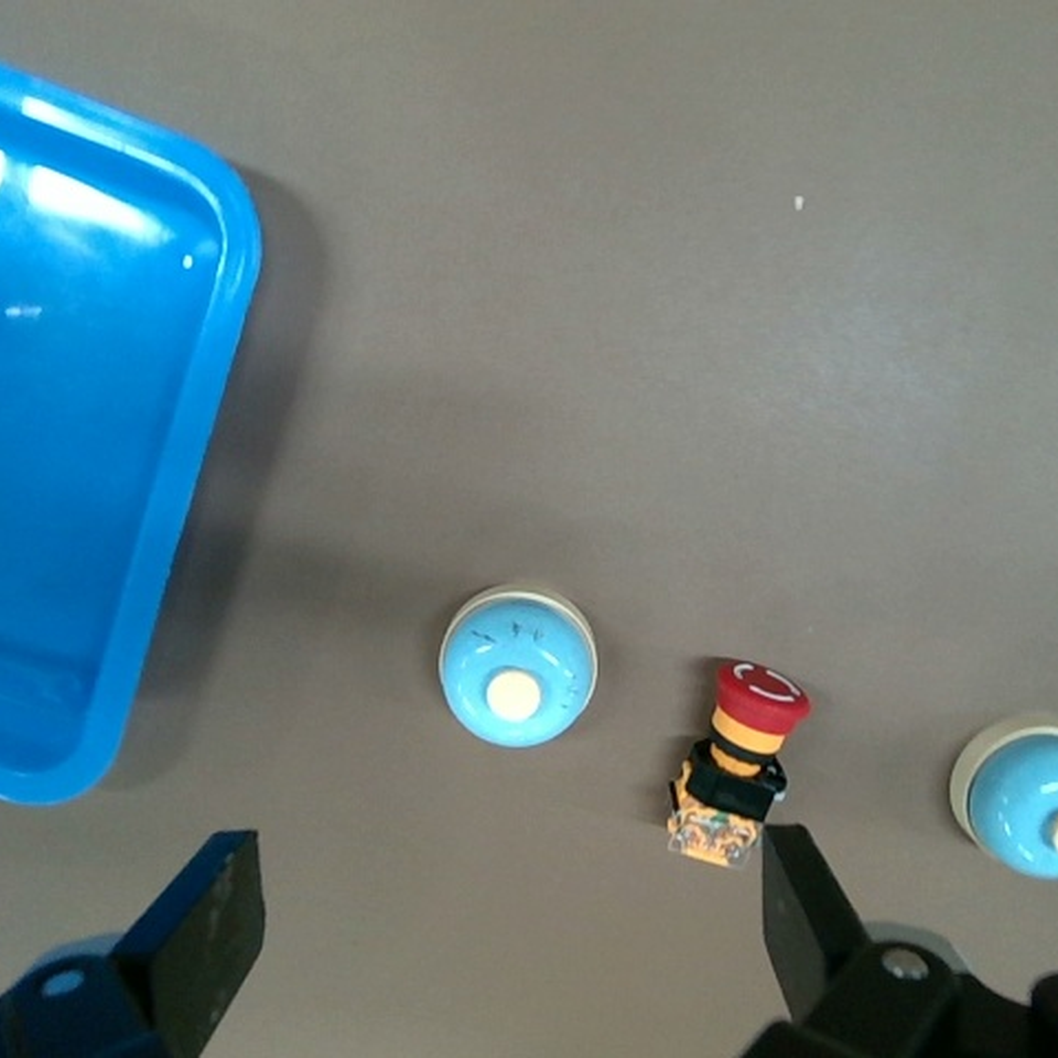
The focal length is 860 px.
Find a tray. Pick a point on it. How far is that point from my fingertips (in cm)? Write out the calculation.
Where the fingertips would meet: at (510, 843), depth: about 16.4 cm
Tray: at (60, 252), depth: about 32.4 cm
Ahead = object depth - fingertip depth = 32.4 - 16.4 = 16.0 cm
Right of the fingertips: about -18.3 cm
Down from the fingertips: about -16.7 cm
Straight-line distance = sqrt(ahead^2 + right^2 + down^2) = sqrt(16.0^2 + (-18.3)^2 + (-16.7)^2) = 29.5 cm
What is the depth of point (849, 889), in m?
0.378
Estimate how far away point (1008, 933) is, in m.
0.382
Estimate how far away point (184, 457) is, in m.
0.310
